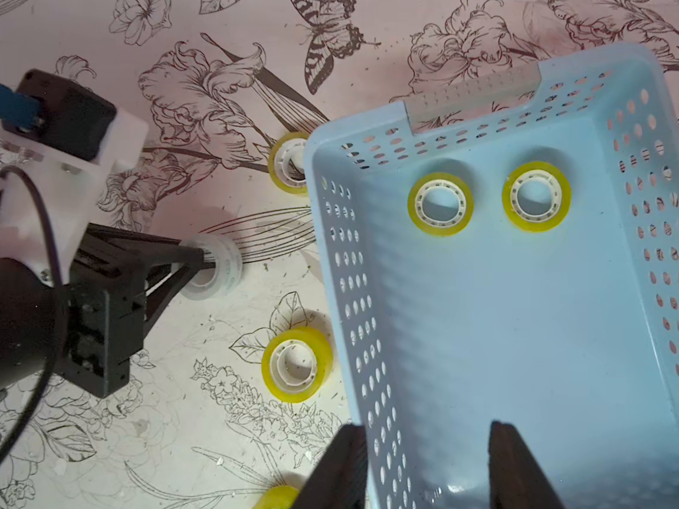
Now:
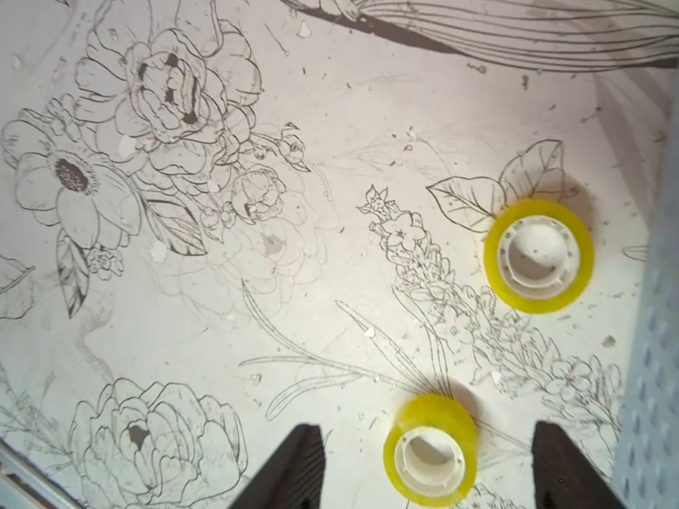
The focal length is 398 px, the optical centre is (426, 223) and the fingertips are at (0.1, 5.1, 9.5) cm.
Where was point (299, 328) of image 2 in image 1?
[172, 480]
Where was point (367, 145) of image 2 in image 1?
[187, 336]
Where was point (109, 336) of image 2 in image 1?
out of view
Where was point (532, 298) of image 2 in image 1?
[301, 391]
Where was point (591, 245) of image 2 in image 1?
[329, 344]
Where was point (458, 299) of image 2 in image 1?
[268, 412]
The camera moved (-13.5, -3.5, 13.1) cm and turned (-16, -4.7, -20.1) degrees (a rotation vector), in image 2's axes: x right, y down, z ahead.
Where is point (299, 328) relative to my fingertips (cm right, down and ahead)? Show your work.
Same point in image 1: (172, 480)
Lens distortion: small
Without the rotation = (172, 480) rotated by (16, 4.7, 20.1) degrees = (192, 258)
Shift in x = 192 - 299 = -107 px
Pixels from centre = 192 - 426 = -234 px
Depth = (focal length * move right - pixels from centre * move ahead) / shift = (398 * (-13.5) - (-234) * 13.1) / (-107) = (-5373 - (-3065.4)) / (-107) = -2307.6 / (-107) = 21.6 cm
Right of the camera ~ -6.8 cm
Down from the camera ~ 5.3 cm
Offset = (right, down, depth) - fingertips = (-6.8, 5.3, 21.6) - (0.1, 5.1, 9.5) = (-6.9, 0.2, 12.1) cm
If I closed now, would that point be between the fingertips? no
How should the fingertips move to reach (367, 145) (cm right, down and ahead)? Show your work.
Same point in image 1: (187, 336)
Lens distortion: small
Without the rotation = (187, 336) rotated by (16, 4.7, 20.1) degrees = (227, 144)
Shift in x = 227 - 367 = -140 px
Pixels from centre = 227 - 426 = -199 px
Depth = (focal length * move right - pixels from centre * move ahead) / shift = (398 * (-13.5) - (-199) * 13.1) / (-140) = (-5373 - (-2606.9)) / (-140) = -2766.1 / (-140) = 19.8 cm
Right of the camera ~ -2.9 cm
Down from the camera ~ -3.6 cm
Offset = (right, down, depth) - fingertips = (-2.9, -3.6, 19.8) - (0.1, 5.1, 9.5) = (-3.0, -8.7, 10.3) cm
If I closed now, would that point be between the fingertips? no
